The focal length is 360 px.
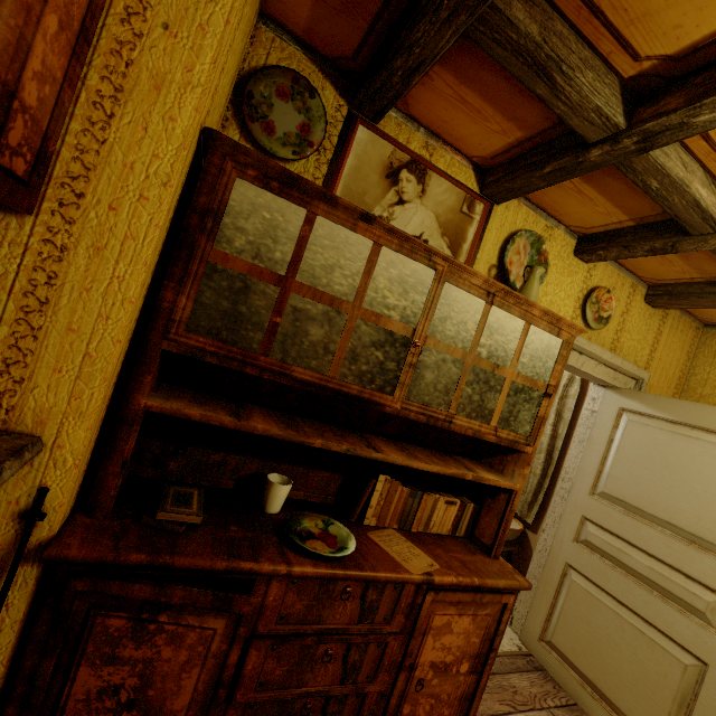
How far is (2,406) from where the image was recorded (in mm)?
903

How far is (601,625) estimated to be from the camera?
2.34 metres

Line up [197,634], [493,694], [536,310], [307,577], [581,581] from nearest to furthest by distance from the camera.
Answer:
[197,634] < [307,577] < [536,310] < [493,694] < [581,581]

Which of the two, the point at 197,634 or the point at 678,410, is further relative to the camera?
the point at 678,410

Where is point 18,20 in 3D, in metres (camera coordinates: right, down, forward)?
(-0.60, -0.60, 0.63)

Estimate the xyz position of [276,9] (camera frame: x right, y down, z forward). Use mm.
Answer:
(-329, -1415, 1454)

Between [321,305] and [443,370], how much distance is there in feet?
2.02

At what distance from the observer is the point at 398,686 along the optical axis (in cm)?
148

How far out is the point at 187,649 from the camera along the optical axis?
3.52 ft

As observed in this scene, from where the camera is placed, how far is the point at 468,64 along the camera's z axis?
1404 mm

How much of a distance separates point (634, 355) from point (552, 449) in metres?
1.43

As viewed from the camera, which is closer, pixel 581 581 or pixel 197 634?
pixel 197 634

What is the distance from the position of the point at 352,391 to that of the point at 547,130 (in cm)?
145

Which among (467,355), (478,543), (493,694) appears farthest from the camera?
(493,694)

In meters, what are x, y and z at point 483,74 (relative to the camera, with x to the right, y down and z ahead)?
(0.50, -1.13, 1.42)

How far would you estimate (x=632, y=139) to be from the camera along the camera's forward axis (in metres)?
1.33

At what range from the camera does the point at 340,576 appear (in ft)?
4.20

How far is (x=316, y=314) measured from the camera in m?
1.26

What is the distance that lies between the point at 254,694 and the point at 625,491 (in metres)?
2.51

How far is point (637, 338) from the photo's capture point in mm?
2736

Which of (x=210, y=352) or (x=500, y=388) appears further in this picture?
(x=500, y=388)

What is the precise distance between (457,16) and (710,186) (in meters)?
1.33

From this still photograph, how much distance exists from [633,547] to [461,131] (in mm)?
2747
